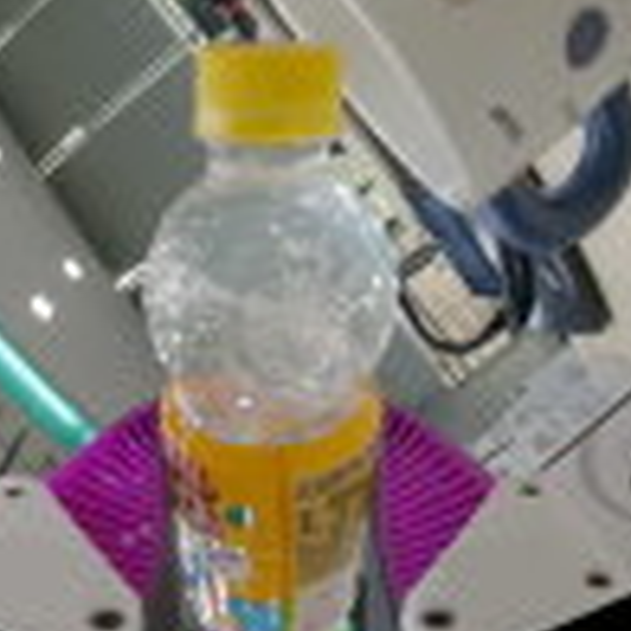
What is the depth value of the spot at pixel <93, 215>? (in cm) Digits only.
494.5
How far does the spot at pixel <576, 112> lie from the point of view of this shot? (in cm) Digits only.
10.1
How far away does the spot at pixel <524, 286> sit from the point where this was shot? (in cm) Digits only.
39.9
How much further from the lens than the spot at pixel <402, 138> is the spot at pixel <576, 434>? (in cm) Digits only.
18.6
i need the depth for the spot at pixel <9, 344>
(in cm) Digits only.
314.8
How far from the camera would you say the spot at pixel <428, 286> is? (in cm) Digits only.
511.1
